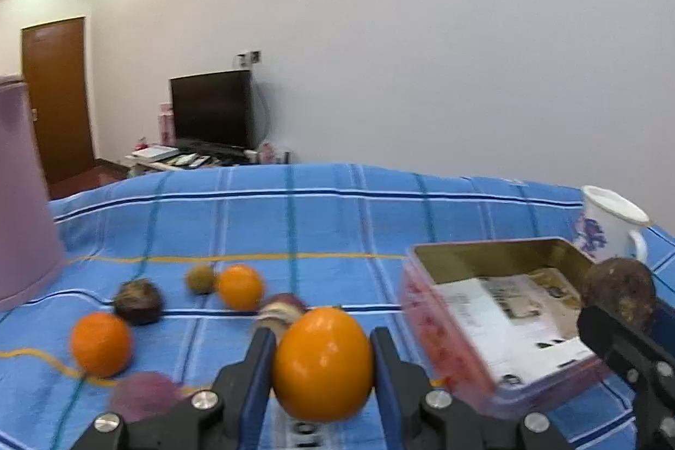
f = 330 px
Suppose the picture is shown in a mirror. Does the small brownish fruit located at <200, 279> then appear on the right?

Yes

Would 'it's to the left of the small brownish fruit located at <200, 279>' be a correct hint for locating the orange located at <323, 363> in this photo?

No

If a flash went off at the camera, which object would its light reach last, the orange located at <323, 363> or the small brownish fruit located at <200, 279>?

The small brownish fruit

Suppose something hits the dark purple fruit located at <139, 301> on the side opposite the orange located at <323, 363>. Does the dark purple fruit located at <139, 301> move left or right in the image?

Right

